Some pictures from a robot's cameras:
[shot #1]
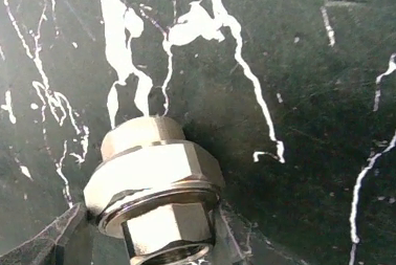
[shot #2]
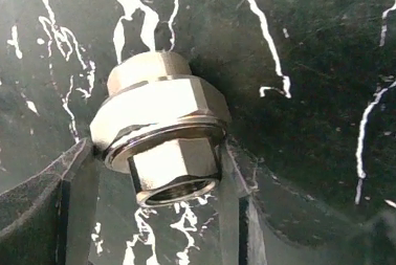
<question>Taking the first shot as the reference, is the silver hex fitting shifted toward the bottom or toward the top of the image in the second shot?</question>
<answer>toward the top</answer>
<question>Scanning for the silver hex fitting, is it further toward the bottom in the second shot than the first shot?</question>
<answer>no</answer>
